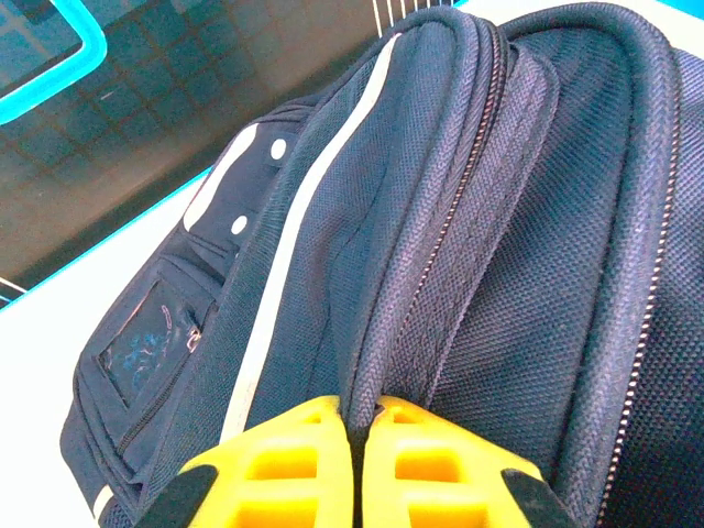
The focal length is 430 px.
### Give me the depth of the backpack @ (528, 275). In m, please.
0.085 metres.

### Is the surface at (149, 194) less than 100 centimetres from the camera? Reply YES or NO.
YES.

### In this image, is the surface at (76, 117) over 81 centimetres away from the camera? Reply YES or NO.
NO.

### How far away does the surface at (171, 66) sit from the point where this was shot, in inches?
15.8 inches.

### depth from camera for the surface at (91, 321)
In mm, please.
420 millimetres.

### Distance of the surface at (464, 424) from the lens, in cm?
8.5 centimetres.

